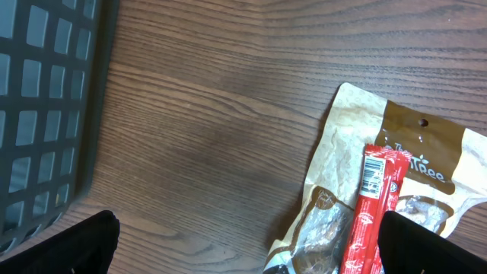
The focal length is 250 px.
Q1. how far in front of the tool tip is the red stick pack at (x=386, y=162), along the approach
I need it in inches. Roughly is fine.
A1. Roughly 4 inches

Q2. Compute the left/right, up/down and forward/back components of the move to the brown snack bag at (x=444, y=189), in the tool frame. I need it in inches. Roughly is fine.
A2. Right 7 inches / down 2 inches / forward 4 inches

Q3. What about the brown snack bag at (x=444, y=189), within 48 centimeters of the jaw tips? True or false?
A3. True

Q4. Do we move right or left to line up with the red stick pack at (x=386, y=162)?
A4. Right

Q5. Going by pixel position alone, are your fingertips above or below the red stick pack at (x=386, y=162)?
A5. Below

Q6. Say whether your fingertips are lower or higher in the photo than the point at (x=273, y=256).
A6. Higher

